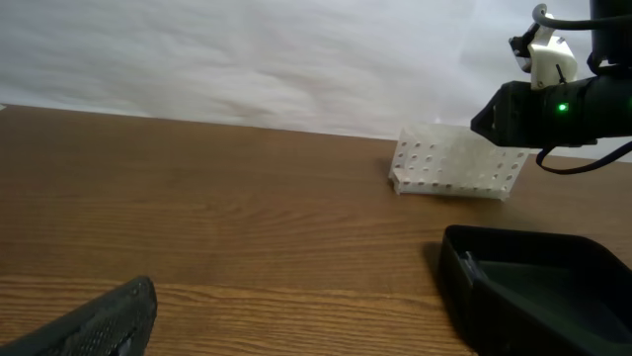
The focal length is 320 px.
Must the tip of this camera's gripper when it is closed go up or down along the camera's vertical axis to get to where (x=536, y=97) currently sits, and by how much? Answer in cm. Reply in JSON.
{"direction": "up", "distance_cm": 12.1}

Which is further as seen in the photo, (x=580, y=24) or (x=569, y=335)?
(x=580, y=24)

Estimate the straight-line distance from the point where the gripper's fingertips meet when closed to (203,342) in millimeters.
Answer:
201

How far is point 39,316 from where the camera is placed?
255 mm

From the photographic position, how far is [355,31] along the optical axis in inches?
21.35

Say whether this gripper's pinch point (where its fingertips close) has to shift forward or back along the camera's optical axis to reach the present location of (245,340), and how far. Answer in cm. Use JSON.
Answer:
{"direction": "forward", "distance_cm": 16.1}

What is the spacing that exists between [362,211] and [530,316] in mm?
357

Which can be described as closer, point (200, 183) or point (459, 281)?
point (459, 281)

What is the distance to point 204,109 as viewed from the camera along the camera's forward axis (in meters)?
0.605

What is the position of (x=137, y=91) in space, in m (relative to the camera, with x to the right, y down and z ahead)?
(-0.317, -0.161, 0.584)

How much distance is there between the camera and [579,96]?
0.284 meters

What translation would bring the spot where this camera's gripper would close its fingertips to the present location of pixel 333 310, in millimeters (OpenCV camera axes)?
(21, 84, 195)

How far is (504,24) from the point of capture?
0.543 meters

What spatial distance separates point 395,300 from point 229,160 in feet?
1.045

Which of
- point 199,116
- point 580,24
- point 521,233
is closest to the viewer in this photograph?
point 580,24

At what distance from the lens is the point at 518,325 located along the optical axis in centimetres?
7.2

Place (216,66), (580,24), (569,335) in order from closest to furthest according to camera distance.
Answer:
(569,335) → (580,24) → (216,66)

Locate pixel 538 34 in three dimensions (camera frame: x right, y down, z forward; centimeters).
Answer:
(24.0, -15.2, 33.3)

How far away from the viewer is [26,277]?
0.933 feet

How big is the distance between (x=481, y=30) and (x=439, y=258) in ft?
1.405

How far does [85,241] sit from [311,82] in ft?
1.390

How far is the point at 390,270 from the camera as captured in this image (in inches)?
13.42

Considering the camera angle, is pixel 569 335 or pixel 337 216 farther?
pixel 337 216

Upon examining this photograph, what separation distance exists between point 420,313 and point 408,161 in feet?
0.727

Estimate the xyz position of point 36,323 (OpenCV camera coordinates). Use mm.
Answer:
(-216, 114, 250)

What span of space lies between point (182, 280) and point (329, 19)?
0.456 metres

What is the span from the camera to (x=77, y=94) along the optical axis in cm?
58.4
